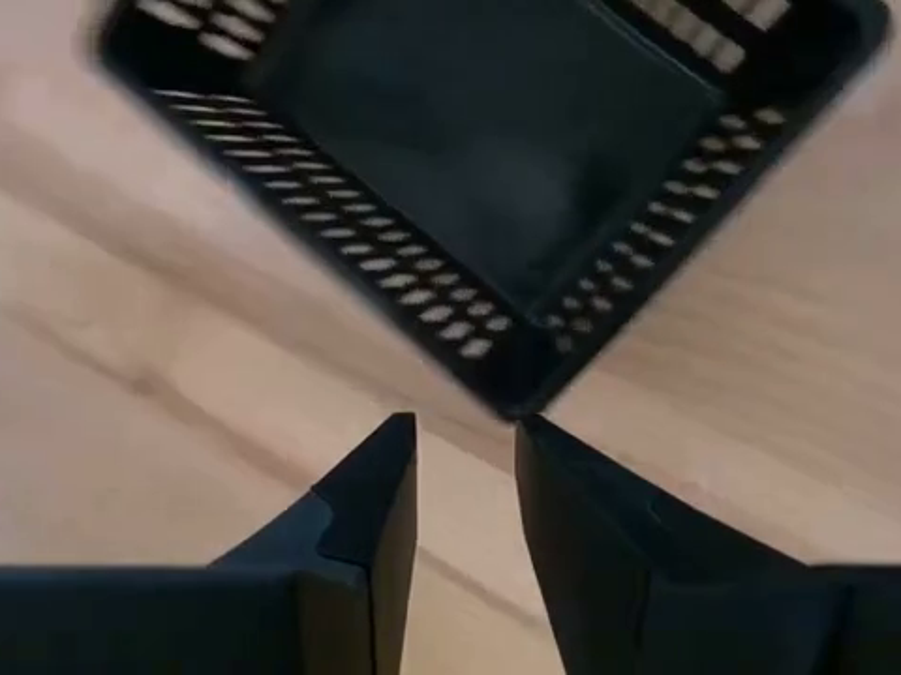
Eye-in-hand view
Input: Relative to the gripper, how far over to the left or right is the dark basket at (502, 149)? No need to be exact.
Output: The left/right displacement of the dark basket at (502, 149) relative to the tool tip is 2 cm to the right.
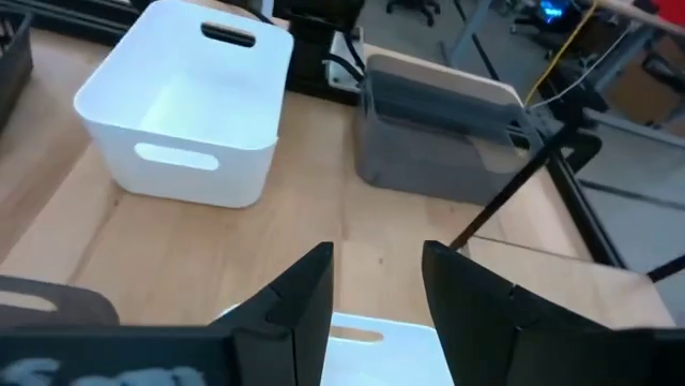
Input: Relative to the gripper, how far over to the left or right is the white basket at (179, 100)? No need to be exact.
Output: The left/right displacement of the white basket at (179, 100) relative to the tool tip is 18 cm to the left.
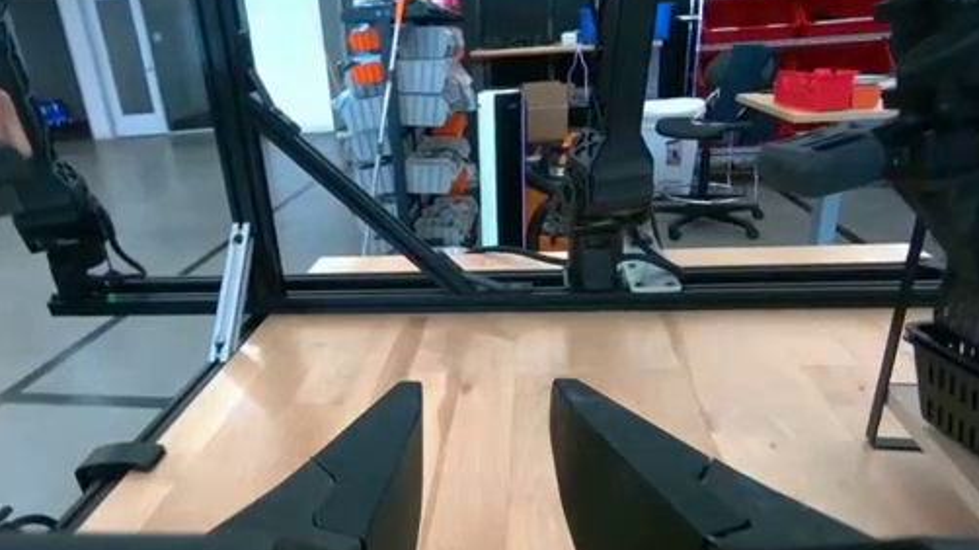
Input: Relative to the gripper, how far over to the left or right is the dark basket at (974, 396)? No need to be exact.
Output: The left/right displacement of the dark basket at (974, 396) relative to the tool tip is 27 cm to the right.
